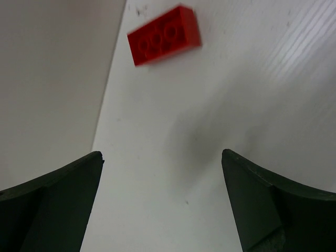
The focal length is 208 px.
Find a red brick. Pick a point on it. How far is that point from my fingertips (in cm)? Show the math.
Where the fingertips would meet: at (161, 154), depth ≈ 14.9 cm
Red brick: at (164, 35), depth ≈ 17.6 cm
Ahead = object depth - fingertip depth = 17.6 - 14.9 = 2.7 cm
Right of the fingertips ≈ 0.1 cm
Down from the fingertips ≈ -9.8 cm
Distance = sqrt(ahead^2 + right^2 + down^2) = sqrt(2.7^2 + 0.1^2 + (-9.8)^2) = 10.2 cm
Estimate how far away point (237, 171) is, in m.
0.115
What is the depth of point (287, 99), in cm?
15.5
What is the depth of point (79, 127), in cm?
28.0
